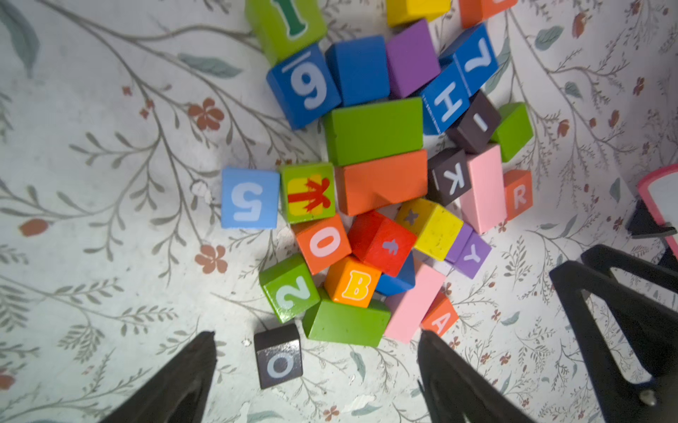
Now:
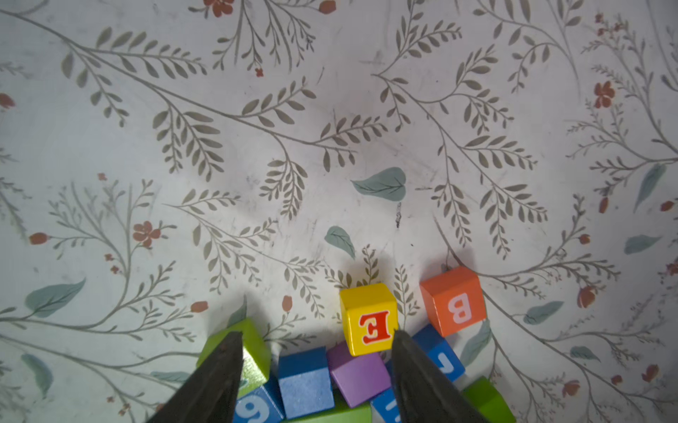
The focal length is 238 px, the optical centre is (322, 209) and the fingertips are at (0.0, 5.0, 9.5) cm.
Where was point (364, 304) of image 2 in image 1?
out of view
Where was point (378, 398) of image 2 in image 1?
[428, 88]
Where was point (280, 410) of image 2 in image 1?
[338, 92]
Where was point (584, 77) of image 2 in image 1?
out of view
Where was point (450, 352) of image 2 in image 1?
[488, 40]
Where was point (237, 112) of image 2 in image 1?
out of view
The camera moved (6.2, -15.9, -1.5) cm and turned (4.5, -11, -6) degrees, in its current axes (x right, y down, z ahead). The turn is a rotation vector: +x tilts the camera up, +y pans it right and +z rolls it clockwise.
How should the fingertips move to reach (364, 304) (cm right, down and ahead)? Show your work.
Same point in image 1: out of view, so can't triangulate
Depth by eye ≈ 13.3 cm
Right of the camera ≈ 2.4 cm
Down from the camera ≈ 5.0 cm
From the fingertips = (right, down, depth) − fingertips = (2.4, 5.0, 13.3) − (0.0, 5.0, 9.5) = (2.4, 0.0, 3.8) cm
If I closed now, would that point be between the fingertips? no
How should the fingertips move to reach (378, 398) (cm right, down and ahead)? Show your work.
Same point in image 1: (428, 88)
Lens distortion: small
Without the rotation = (428, 88) rotated by (-4.5, 11, 6) degrees = (496, 113)
Shift in y = 113 − 398 = -285 px
Pixels from centre = 113 − 209 = -96 px
Depth = (focal length × move down − pixels from centre × move ahead) ÷ shift = (238 × (-15.9) − (-96) × (-1.5)) ÷ (-285) = (-3784.2 − 144) ÷ (-285) = -3928.2 ÷ (-285) = 13.8 cm
Right of the camera ≈ 3.3 cm
Down from the camera ≈ 10.3 cm
From the fingertips = (right, down, depth) − fingertips = (3.3, 10.3, 13.8) − (0.0, 5.0, 9.5) = (3.3, 5.3, 4.3) cm
If I closed now, would that point be between the fingertips? no
